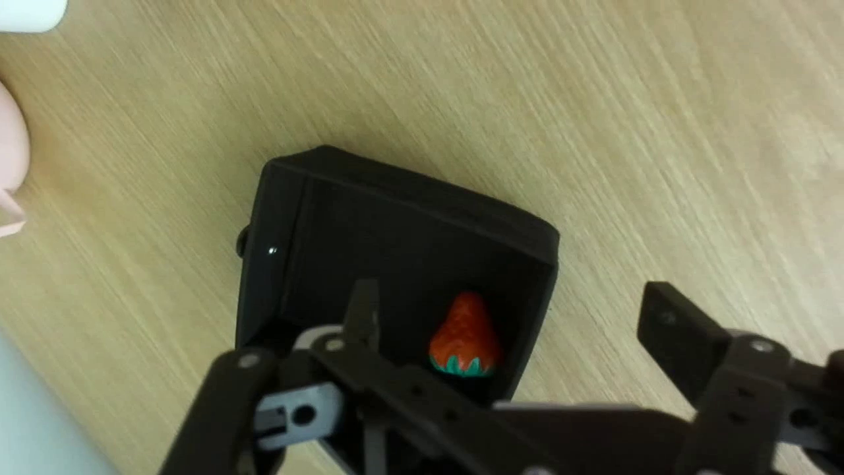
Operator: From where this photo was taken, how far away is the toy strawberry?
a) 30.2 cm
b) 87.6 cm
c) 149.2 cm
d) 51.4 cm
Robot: a)
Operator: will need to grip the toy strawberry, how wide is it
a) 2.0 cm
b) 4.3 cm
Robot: b)
